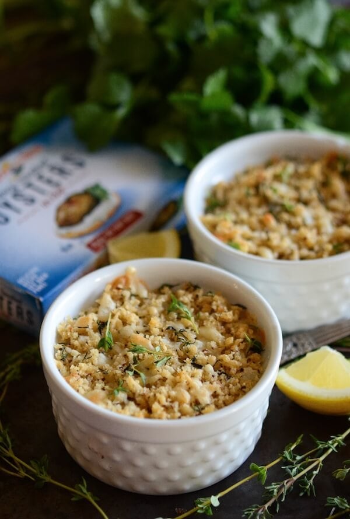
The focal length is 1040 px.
- How far away from the viewer does the chopped herb garnish located at (182, 311) sit?
- I'd estimate 455mm.
- What's the depth of the white ramekin located at (160, 438) in this frame?
- Somewhere near 399mm.
- What distance separates the spot at pixel (241, 350) from the thyme sprig located at (256, 473)?
- Approximately 52mm.
- How do the thyme sprig located at (256, 473) and the spot at pixel (301, 253) compare, which is closer to the camera?
- Going with the thyme sprig located at (256, 473).
- Give me the depth of the spot at pixel (241, 350).
- I'd estimate 440mm.
